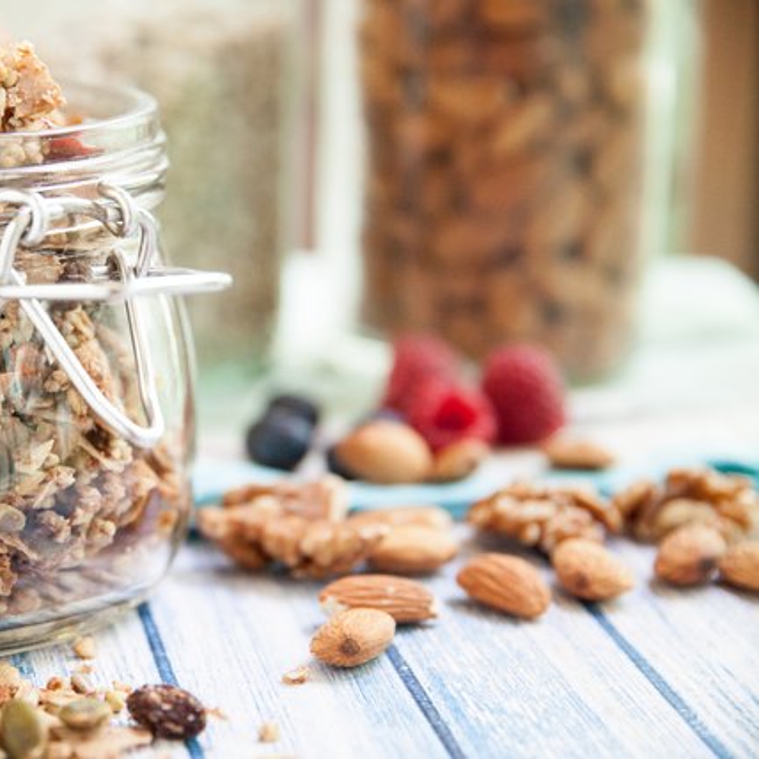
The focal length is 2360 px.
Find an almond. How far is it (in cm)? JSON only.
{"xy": [382, 596], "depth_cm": 43.4}
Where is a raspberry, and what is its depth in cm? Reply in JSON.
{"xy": [525, 394], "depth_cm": 54.5}
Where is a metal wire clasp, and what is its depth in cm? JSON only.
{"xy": [109, 289], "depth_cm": 38.9}
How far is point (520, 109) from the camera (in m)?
0.560
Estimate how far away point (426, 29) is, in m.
0.562
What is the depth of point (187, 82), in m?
0.552
